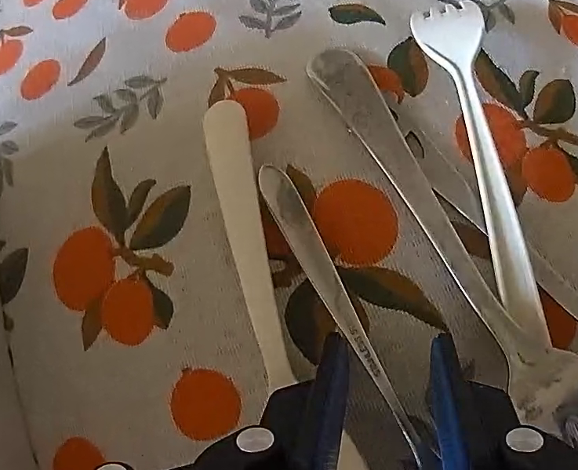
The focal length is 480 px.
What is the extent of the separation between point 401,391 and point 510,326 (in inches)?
1.40

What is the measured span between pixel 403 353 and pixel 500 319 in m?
0.029

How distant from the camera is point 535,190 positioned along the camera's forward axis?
14.0 centimetres

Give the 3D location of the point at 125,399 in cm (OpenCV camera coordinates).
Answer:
(-5.1, 4.9, 13.5)

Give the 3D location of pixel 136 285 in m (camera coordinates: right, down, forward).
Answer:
(-0.048, 0.015, 0.146)

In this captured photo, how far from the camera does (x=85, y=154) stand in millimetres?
166

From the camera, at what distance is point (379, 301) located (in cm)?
13.5

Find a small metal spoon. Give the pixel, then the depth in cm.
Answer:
(312, 244), 14.2 cm

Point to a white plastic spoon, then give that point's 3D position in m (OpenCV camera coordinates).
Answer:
(242, 230), at (-0.014, -0.001, 0.142)

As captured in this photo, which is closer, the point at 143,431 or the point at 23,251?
the point at 143,431

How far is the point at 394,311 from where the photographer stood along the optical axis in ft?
0.438

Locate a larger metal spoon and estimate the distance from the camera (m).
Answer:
[360, 117], 0.155 m

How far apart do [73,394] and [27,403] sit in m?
0.020

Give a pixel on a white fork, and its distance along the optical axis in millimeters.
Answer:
(470, 103), 137 millimeters

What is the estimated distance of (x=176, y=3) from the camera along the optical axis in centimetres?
18.7

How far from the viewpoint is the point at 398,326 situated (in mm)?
132

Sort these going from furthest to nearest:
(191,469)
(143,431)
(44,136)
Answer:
(44,136) → (143,431) → (191,469)

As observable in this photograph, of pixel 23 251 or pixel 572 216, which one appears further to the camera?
pixel 23 251

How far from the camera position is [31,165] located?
0.168 meters

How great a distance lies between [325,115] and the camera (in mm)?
158

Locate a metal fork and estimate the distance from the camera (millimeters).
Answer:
[557, 384], 106 millimeters
